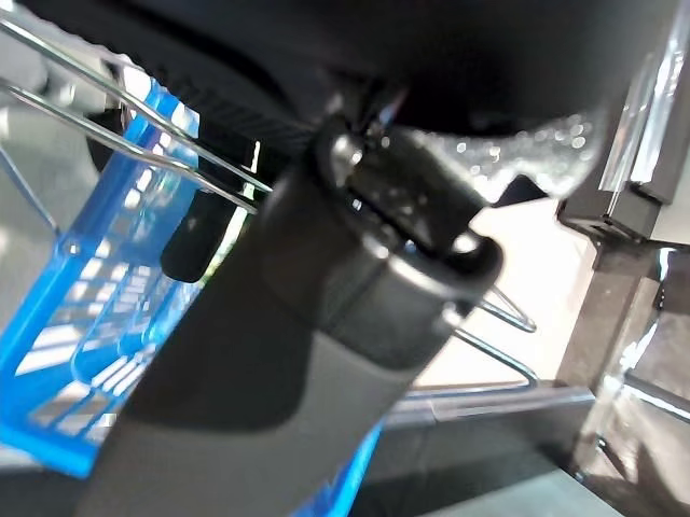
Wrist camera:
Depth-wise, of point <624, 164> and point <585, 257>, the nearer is point <624, 164>.
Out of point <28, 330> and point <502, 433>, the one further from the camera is point <502, 433>.
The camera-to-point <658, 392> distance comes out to 1137 millimeters.
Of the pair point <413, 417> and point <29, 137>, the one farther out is point <413, 417>.
